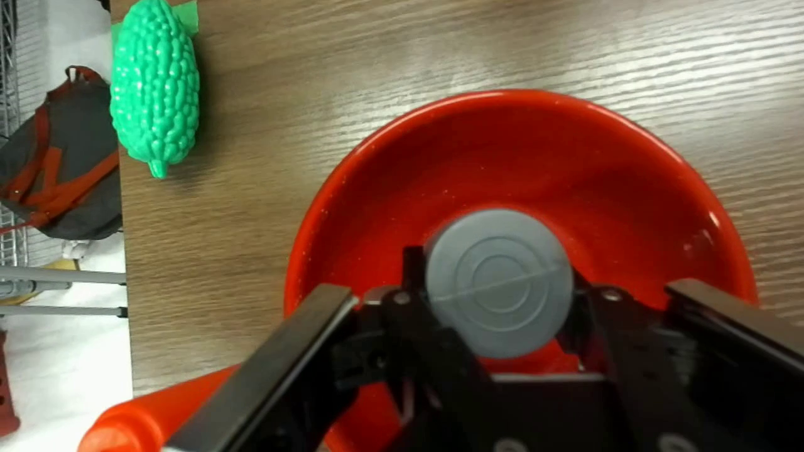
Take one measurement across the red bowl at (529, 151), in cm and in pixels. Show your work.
Actual size ≈ 14.1 cm
Edge pixels: (311, 204), (714, 196)
Size in the image = sqrt((714 - 311)^2 + (204 - 196)^2) = 403 px
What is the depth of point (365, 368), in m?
0.10
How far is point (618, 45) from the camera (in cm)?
21.1
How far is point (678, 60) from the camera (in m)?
0.20
